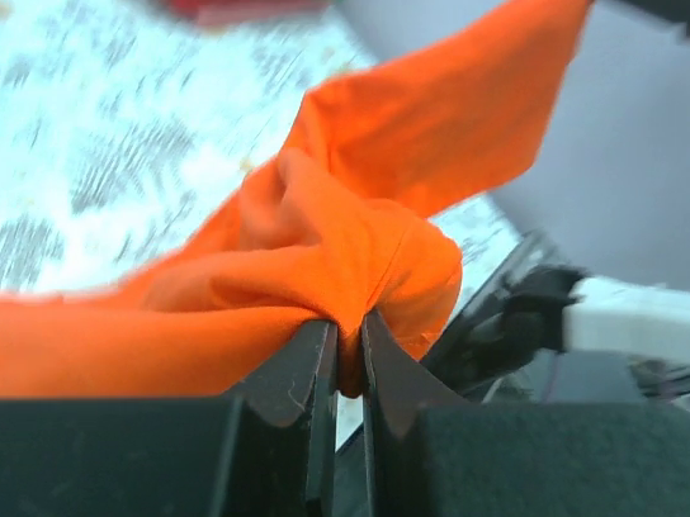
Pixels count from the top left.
Farther one, the spot at pixel (343, 245) or the spot at pixel (638, 242)? Answer in a sentence.
Answer: As for the spot at pixel (343, 245) and the spot at pixel (638, 242), the farther away is the spot at pixel (638, 242).
what depth is the spot at pixel (45, 209) at
No need to be exact. Answer in a sentence.
Answer: The camera is separated from the spot at pixel (45, 209) by 404 millimetres.
I'd like the distance from the camera to the spot at pixel (41, 265). No need to be exact. Answer in a sentence.
Answer: The spot at pixel (41, 265) lies at roughly 383 millimetres from the camera.
1700 millimetres — is the spot at pixel (575, 175) closer than that to the camera? True or false?
Answer: true
The spot at pixel (170, 99) is how far from the camera? No need to be exact. Answer in a sentence.
Answer: Looking through the camera, the spot at pixel (170, 99) is about 523 millimetres away.
